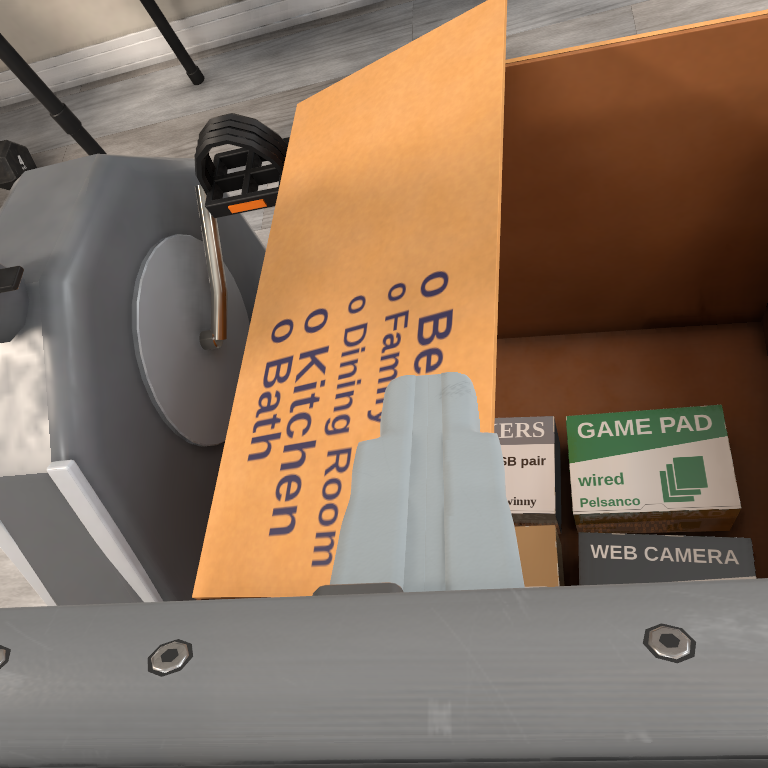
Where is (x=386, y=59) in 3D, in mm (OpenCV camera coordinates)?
(2, -273, 573)

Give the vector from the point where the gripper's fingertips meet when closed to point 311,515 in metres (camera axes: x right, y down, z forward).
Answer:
(-0.055, 0.072, 0.245)

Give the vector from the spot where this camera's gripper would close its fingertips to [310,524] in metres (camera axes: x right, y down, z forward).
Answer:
(-0.055, 0.077, 0.243)

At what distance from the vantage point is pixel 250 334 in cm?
52.3

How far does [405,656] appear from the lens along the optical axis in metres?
0.068

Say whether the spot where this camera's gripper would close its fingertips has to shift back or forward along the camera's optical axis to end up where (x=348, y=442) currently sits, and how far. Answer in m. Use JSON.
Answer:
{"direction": "forward", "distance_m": 0.253}

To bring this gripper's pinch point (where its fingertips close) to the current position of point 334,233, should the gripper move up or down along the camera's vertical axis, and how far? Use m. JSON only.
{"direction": "up", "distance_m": 0.120}

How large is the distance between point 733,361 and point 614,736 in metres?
0.921

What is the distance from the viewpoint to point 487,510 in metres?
0.108

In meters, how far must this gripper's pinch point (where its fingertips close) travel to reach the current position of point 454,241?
0.290

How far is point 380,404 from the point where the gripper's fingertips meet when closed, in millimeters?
251

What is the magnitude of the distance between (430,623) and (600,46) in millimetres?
596

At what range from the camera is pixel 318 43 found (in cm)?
144.3

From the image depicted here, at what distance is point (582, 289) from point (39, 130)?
1400 millimetres

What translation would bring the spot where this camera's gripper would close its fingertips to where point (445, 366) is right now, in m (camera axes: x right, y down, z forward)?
(0.024, -0.017, 0.233)

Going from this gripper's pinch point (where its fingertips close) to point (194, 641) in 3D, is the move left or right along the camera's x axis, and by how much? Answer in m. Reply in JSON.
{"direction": "left", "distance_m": 0.032}

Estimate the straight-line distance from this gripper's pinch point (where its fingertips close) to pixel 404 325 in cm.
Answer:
26.9

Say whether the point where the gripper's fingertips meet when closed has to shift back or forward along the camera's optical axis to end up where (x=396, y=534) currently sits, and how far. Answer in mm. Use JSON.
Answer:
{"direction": "back", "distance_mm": 58}

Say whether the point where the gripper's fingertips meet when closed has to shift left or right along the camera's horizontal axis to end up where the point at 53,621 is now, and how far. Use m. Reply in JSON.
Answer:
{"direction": "left", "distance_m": 0.050}

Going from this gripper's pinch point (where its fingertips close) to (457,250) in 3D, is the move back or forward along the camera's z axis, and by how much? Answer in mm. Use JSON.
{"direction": "forward", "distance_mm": 266}
